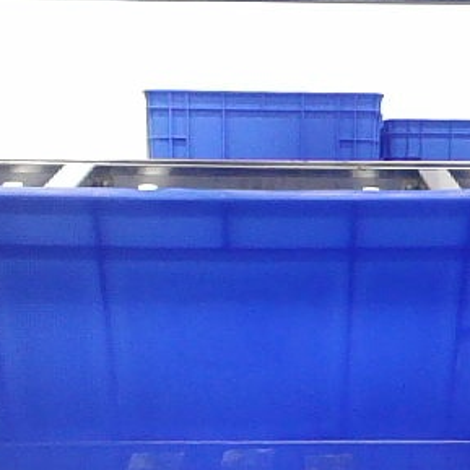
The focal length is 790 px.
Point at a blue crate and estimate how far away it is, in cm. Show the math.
Position in the image: (212, 126)
Endpoints: (148, 124), (379, 127)
Apparent size = √((379 − 148)² + (127 − 124)²) = 231 px
Physical size ≈ 36.5 cm
Distance = focal length × physical size / apparent size = 790 × 36.5 / 231 = 124.8 cm
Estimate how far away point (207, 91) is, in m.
1.24
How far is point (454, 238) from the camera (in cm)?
42.5
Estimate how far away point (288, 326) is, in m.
0.45
